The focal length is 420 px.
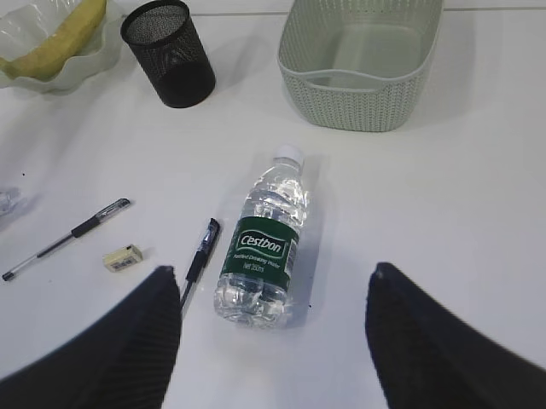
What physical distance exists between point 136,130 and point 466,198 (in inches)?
15.59

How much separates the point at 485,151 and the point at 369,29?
230 millimetres

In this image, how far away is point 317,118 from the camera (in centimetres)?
46.6

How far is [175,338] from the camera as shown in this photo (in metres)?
0.111

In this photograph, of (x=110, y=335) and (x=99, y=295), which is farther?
(x=99, y=295)

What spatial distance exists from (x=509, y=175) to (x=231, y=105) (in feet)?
1.054

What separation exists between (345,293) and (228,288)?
10.7 cm

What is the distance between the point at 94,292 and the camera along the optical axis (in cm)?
42.6

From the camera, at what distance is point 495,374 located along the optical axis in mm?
67

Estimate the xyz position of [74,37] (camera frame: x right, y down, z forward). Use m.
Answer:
(-0.297, -0.225, 0.626)

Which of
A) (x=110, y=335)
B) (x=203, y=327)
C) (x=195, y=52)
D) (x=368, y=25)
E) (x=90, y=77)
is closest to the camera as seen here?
(x=110, y=335)

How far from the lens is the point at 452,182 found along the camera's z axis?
409mm

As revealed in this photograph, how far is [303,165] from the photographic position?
43.7cm

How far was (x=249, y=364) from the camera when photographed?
0.358m

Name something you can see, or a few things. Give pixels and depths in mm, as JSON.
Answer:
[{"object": "bottle", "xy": [261, 246], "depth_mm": 350}]

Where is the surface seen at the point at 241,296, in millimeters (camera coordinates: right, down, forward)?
(-26, 87, 338)

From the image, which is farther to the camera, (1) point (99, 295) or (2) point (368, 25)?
(2) point (368, 25)

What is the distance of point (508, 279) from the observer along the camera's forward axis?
0.351 m
